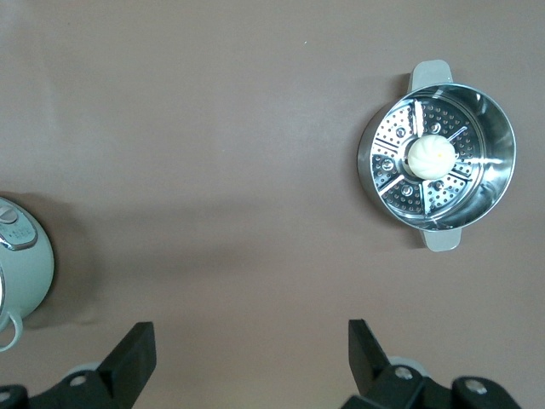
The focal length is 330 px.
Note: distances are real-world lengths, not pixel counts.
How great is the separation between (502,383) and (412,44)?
0.692 metres

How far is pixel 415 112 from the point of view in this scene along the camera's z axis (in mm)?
588

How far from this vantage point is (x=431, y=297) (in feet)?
2.099

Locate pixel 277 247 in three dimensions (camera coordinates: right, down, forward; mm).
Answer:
(5, 78, 620)

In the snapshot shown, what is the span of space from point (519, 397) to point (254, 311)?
22.70 inches

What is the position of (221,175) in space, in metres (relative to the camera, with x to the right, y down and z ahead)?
(-0.096, -0.056, 0.600)

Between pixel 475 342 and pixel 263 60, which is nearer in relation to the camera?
pixel 263 60

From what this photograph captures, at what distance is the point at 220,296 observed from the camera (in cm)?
63.2

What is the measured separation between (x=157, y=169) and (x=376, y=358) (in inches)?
21.87

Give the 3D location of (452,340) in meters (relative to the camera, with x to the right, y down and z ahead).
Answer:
(0.356, 0.269, 0.653)

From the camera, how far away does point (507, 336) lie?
654 millimetres

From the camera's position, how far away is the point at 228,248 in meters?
0.619

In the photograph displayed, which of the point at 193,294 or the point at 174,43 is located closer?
the point at 174,43

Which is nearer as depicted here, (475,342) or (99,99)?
(99,99)

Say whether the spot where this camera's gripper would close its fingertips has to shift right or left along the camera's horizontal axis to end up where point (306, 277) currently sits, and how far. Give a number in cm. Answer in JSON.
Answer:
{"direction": "right", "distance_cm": 7.3}

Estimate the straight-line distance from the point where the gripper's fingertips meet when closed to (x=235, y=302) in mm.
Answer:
491

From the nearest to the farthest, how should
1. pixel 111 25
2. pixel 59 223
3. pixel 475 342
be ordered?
pixel 111 25 < pixel 59 223 < pixel 475 342

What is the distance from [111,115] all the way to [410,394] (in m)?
0.626

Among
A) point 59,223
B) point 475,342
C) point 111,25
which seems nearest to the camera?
point 111,25

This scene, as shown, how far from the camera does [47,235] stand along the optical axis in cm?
59.5

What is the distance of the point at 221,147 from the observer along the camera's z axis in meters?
0.594

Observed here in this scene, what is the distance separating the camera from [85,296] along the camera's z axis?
2.058 feet

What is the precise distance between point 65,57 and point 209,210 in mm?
365

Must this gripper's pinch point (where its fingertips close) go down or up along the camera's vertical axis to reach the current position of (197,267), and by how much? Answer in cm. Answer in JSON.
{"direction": "down", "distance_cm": 5.8}

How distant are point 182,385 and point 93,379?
0.643 m

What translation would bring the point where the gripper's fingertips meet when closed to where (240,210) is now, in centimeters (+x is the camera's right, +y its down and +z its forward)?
(-5.2, -5.1, 44.6)

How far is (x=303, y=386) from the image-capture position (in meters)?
0.661
